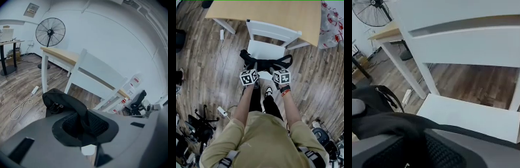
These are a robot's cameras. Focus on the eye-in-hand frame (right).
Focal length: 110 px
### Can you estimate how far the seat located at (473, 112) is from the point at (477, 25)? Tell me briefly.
About 12 inches apart.

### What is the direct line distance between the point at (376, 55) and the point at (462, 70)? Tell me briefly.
Estimated: 107 inches.

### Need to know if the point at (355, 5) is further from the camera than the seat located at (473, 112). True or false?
true

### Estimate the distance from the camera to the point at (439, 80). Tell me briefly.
50 inches or so.

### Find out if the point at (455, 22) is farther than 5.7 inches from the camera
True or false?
true

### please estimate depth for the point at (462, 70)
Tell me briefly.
It's about 50 inches away.

